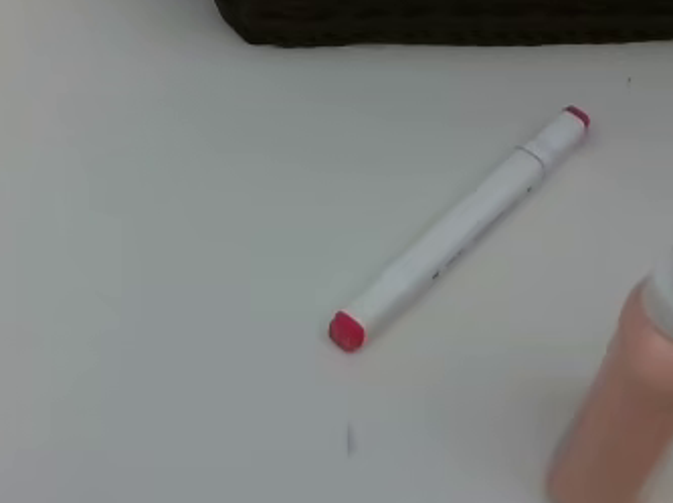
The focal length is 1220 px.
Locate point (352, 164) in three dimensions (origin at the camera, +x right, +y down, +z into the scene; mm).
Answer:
(6, -34, 485)

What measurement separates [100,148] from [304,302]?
0.333 feet

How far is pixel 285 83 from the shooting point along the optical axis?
1.647 feet

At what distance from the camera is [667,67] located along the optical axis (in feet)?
1.753

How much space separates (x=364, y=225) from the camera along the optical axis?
47.0 cm

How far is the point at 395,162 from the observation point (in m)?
0.488

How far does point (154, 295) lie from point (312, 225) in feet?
0.220

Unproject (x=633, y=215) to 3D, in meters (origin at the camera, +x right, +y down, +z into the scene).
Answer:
(0.116, -0.014, 0.491)

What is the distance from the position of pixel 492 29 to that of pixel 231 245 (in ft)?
0.496

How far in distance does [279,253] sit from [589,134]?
0.467 ft

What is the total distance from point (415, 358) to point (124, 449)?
110mm

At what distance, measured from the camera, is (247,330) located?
1.443 feet

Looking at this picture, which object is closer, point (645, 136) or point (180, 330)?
point (180, 330)

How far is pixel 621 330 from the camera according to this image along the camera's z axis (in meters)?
0.349

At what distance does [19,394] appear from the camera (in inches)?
16.30

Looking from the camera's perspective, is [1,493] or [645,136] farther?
[645,136]

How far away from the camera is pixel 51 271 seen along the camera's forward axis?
1.445ft

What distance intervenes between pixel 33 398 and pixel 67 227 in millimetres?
70

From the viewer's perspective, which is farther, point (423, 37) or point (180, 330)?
point (423, 37)

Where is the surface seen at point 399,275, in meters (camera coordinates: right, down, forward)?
(0.023, 0.009, 0.452)

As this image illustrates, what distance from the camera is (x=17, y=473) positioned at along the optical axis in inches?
15.74
